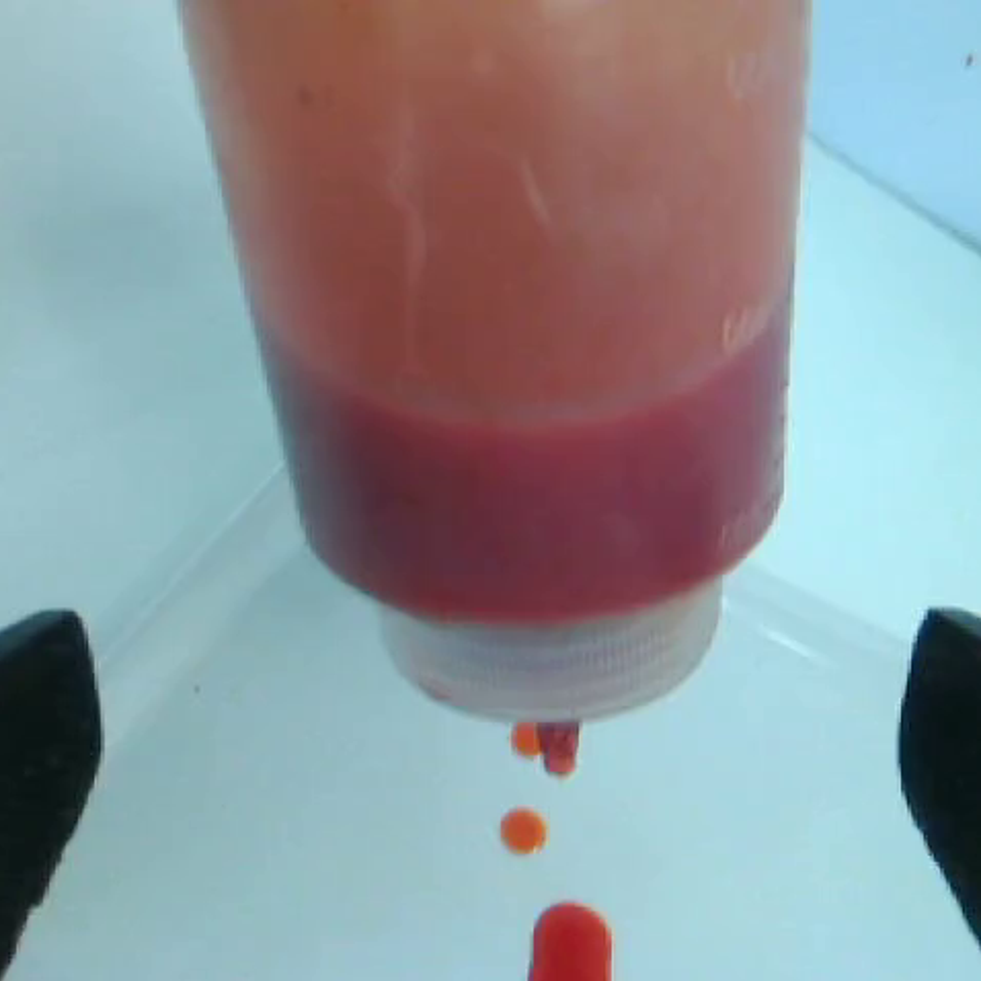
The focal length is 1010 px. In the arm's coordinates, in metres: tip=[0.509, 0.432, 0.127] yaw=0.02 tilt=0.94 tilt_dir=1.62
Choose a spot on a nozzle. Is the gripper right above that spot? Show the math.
Nozzle: pixel (546, 746)
Spot straight below the gripper: (498, 927)
Error right in the image ≈ 0.013 m
Error up in the image ≈ 0.042 m
Image right, in the arm's axes = (cos(yaw), sin(yaw)) = (cos(0.02), sin(0.02)) = (1.000, 0.020)
Image up, in the arm's axes = (-sin(yaw), cos(yaw)) = (-0.020, 1.000)
Move = error right * image right + error up * image up = 0.013 * (1.000, 0.020) + 0.042 * (-0.020, 1.000) = (0.012, 0.042) m
Target = tip + move = (0.509, 0.432) + (0.012, 0.042) = (0.521, 0.474) m
Distance to move = sqrt(0.012^2 + 0.042^2) = 0.044 m
Lined up (within 0.02 m)? 0.044 >= 0.02, so no
